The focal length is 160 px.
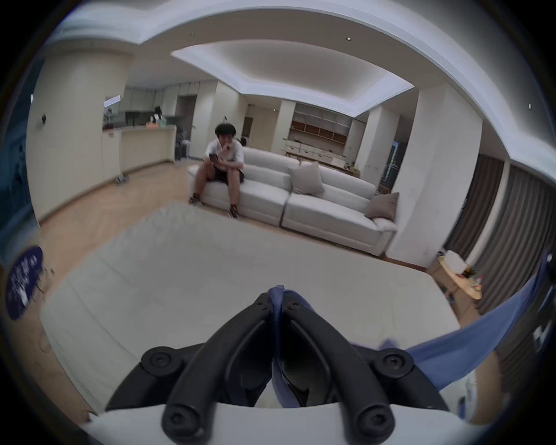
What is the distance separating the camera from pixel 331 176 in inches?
84.41

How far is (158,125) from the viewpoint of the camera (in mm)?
2527

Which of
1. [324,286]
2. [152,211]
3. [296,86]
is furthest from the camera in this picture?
[296,86]

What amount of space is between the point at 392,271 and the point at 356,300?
0.440m

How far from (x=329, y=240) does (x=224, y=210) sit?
4.362 feet

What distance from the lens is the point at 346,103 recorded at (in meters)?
3.791

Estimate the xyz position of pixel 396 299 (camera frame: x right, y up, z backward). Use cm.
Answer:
(60.0, -38.5, -63.2)

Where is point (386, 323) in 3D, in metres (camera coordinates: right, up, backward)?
(0.455, -0.420, -0.506)

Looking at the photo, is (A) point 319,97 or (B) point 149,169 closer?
(B) point 149,169

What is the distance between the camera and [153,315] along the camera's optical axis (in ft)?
1.214

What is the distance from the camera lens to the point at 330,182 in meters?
2.154

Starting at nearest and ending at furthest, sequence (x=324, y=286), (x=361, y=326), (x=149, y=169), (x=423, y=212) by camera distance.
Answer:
(x=361, y=326)
(x=324, y=286)
(x=423, y=212)
(x=149, y=169)

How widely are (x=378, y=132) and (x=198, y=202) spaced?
11.843ft

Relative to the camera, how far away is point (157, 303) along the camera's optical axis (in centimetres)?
40.8

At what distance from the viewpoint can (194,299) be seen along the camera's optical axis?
0.476m

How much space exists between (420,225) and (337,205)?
1094 mm

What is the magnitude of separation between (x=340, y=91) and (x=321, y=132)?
1.782m

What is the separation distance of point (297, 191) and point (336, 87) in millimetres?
3155

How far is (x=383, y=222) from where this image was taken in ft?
5.508

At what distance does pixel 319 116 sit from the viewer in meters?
4.590

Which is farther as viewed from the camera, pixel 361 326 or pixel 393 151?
pixel 393 151

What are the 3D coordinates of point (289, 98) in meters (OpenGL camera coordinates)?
(0.352, 3.894, -4.155)

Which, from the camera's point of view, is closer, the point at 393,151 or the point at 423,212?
the point at 423,212
